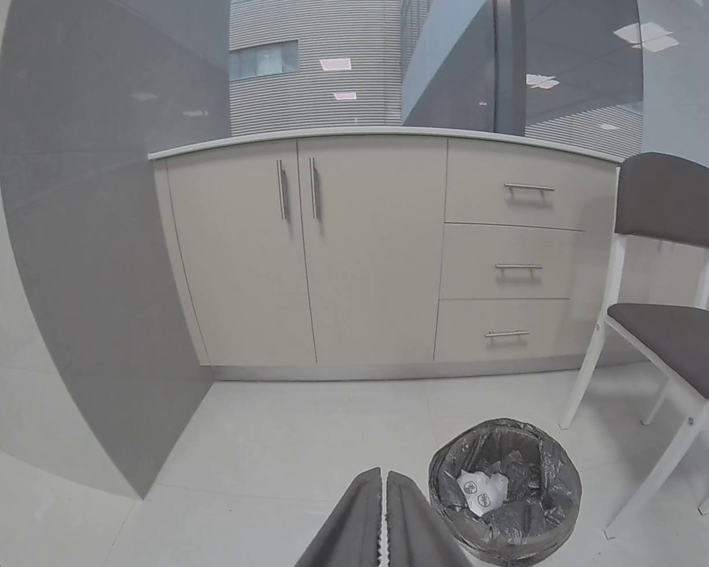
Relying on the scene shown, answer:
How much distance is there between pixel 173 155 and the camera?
0.723 m

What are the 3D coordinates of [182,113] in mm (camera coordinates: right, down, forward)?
(-561, -561, 844)

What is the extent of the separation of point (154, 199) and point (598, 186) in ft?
4.153

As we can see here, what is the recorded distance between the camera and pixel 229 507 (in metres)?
0.560

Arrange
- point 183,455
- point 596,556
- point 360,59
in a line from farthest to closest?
point 360,59, point 183,455, point 596,556

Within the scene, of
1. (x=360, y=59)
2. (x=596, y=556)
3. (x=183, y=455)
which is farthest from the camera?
(x=360, y=59)

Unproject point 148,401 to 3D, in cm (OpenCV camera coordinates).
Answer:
(-55.3, 29.7, 66.5)

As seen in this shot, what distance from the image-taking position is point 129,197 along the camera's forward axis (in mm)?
645

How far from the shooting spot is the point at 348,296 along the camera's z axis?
2.788ft

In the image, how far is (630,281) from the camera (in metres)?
0.786

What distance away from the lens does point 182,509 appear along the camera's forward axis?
0.541 metres

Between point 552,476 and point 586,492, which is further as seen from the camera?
point 586,492

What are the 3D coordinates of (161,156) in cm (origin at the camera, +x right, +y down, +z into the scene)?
(-52.3, -35.3, 71.3)

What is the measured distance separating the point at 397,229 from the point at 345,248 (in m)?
0.147

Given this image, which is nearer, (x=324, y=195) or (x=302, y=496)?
(x=302, y=496)

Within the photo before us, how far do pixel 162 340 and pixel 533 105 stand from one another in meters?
1.676

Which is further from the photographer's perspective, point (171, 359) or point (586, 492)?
point (171, 359)

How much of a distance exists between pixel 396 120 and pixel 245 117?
67.3 centimetres

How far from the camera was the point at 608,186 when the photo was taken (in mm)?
693

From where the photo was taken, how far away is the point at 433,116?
122.1 centimetres

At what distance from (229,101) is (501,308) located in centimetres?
136.5

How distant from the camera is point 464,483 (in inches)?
15.98

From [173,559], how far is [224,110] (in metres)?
1.498
